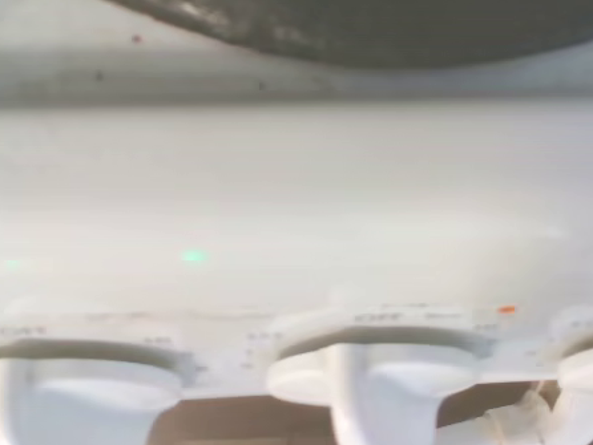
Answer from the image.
**Question:** Is pixel (464, 88) less than 7 centimetres away from where the picture was taken? Write 1 for yes and 0 for no.
**Answer:** 0

**Question:** Can you see whether pixel (374, 253) or pixel (293, 351) is farther from the camera?
**Answer:** Probably pixel (293, 351).

**Question:** How far is pixel (372, 237) from where the picture was taken?
**Answer:** Approximately 13.1 centimetres.

**Question:** What's the distance to pixel (85, 298) from the camera position?
**Answer:** Its depth is about 14.5 centimetres.

**Question:** What's the distance to pixel (427, 150) from the camera position?
**Answer:** Depth: 12.7 centimetres.

**Question:** What distance separates pixel (419, 207) from the camera?
**Answer:** Around 12.9 centimetres.

